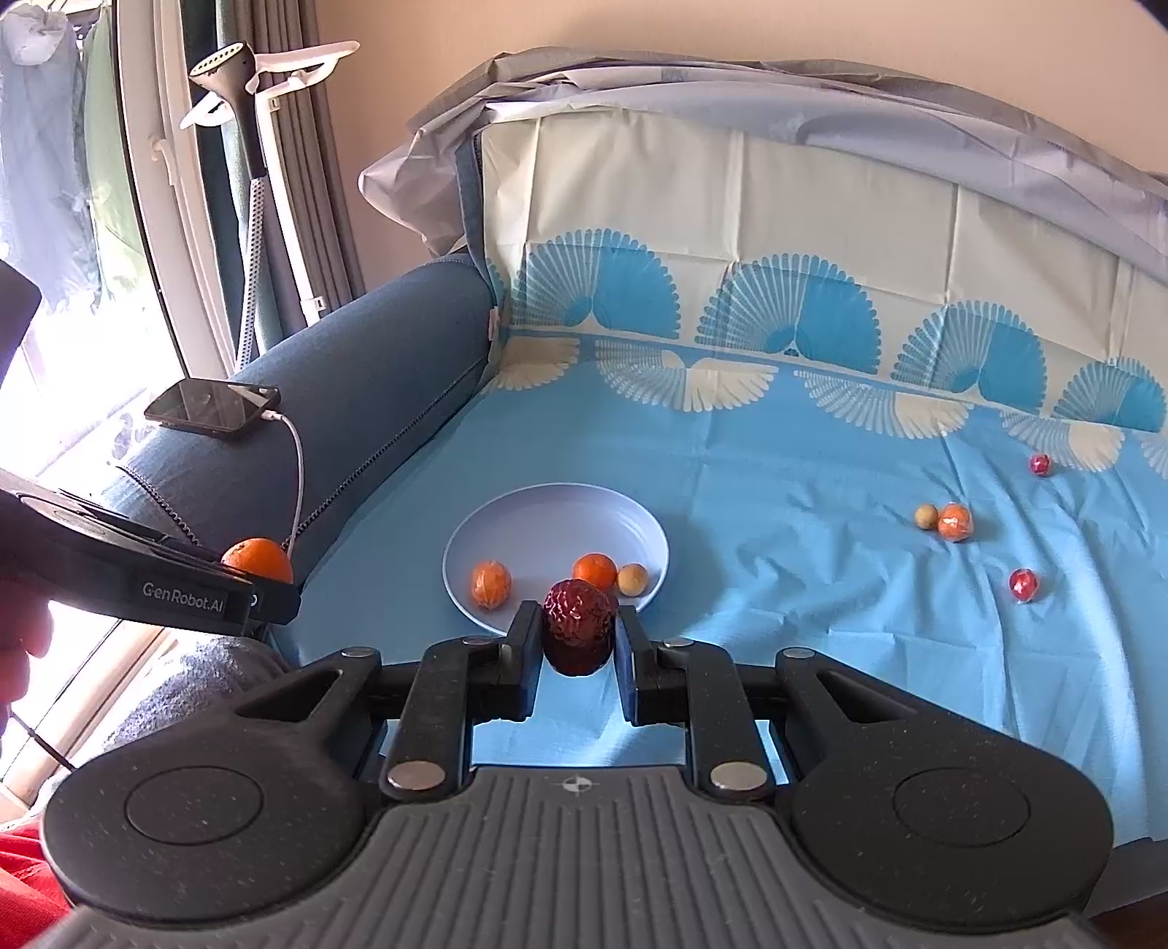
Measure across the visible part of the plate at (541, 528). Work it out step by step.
Real size ~ 19.7 cm
Edges: (443, 573), (664, 534)
Size in pixels = sqrt((664 - 443)**2 + (573 - 534)**2) = 224 px
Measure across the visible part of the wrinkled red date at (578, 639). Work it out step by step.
Real size ~ 2.4 cm
Edges: (578, 675), (580, 580)
Size in pixels = sqrt((580 - 578)**2 + (675 - 580)**2) = 95 px
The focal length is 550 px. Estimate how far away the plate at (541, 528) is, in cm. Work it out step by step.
Distance = focal length * real size / size in pixels = 550 * 19.7 / 224 = 48.4 cm
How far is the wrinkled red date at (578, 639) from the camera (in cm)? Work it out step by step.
Distance = focal length * real size / size in pixels = 550 * 2.4 / 95 = 13.9 cm
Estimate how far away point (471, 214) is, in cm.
78.4
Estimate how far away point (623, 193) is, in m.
0.701
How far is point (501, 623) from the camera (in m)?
0.431
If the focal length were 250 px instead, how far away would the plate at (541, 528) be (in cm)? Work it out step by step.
Distance = focal length * real size / size in pixels = 250 * 19.7 / 224 = 22.0 cm
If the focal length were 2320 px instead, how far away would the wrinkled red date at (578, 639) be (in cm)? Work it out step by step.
Distance = focal length * real size / size in pixels = 2320 * 2.4 / 95 = 58.6 cm
